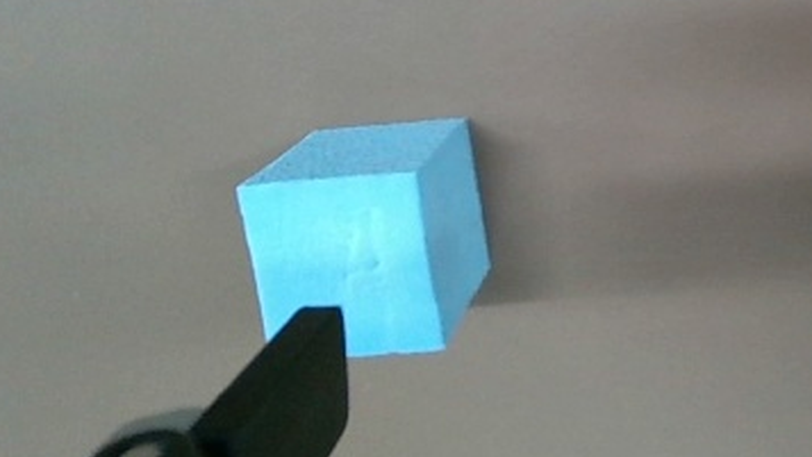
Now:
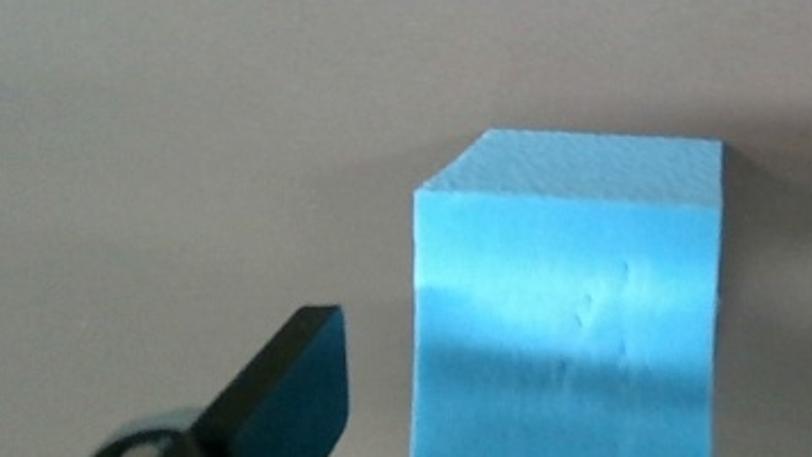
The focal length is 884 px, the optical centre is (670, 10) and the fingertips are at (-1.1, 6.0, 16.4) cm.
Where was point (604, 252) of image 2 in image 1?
[354, 217]
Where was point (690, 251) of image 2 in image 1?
[403, 211]
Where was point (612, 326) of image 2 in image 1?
[367, 275]
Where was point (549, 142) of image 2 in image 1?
[346, 135]
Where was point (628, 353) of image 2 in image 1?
[381, 296]
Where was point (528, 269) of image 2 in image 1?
[313, 237]
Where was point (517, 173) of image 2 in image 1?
[308, 164]
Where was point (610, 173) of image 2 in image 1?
[368, 156]
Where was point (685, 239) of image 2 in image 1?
[399, 201]
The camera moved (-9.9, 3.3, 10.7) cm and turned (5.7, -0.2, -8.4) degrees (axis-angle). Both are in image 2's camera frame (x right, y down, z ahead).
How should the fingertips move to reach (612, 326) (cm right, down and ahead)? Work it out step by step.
Match in image 1: (367, 275)
Lens distortion: small
Corrected for the turn = (367, 275) rotated by (-5.7, 0.2, 8.4) degrees = (317, 324)
Parallax in x = 317 − 612 = -295 px
Pixels from centre = 317 − 670 = -353 px
Depth = (focal length × move right − pixels from centre × move ahead) ÷ parallax = (884 × (-9.9) − (-353) × 10.7) ÷ (-295) = (-8751.6 − (-3777.1)) ÷ (-295) = -4974.5 ÷ (-295) = 16.9 cm
Right of the camera = (x − centre x) × depth ÷ focal length = (612 − 670) × 16.9 ÷ 884 = -1.1 cm
Down from the camera = (y − centre y) × depth ÷ focal length = (326 − 10) × 16.9 ÷ 884 = 6.0 cm
From the fingertips = (right, down, depth) − fingertips = (-1.1, 6.0, 16.9) − (-1.1, 6.0, 16.4) = (0.0, 0.0, 0.5) cm
Between the fingers? yes
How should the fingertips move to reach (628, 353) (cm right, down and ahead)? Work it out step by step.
Match in image 1: (381, 296)
Lens distortion: small
Corrected for the turn = (381, 296) rotated by (-5.7, 0.2, 8.4) degrees = (328, 348)
Parallax in x = 328 − 628 = -300 px
Pixels from centre = 328 − 670 = -342 px
Depth = (focal length × move right − pixels from centre × move ahead) ÷ parallax = (884 × (-9.9) − (-342) × 10.7) ÷ (-300) = (-8751.6 − (-3659.4)) ÷ (-300) = -5092.2 ÷ (-300) = 17.0 cm
Right of the camera = (x − centre x) × depth ÷ focal length = (628 − 670) × 17.0 ÷ 884 = -0.8 cm
Down from the camera = (y − centre y) × depth ÷ focal length = (353 − 10) × 17.0 ÷ 884 = 6.6 cm
From the fingertips = (right, down, depth) − fingertips = (-0.8, 6.6, 17.0) − (-1.1, 6.0, 16.4) = (0.3, 0.6, 0.6) cm
Between the fingers? maybe
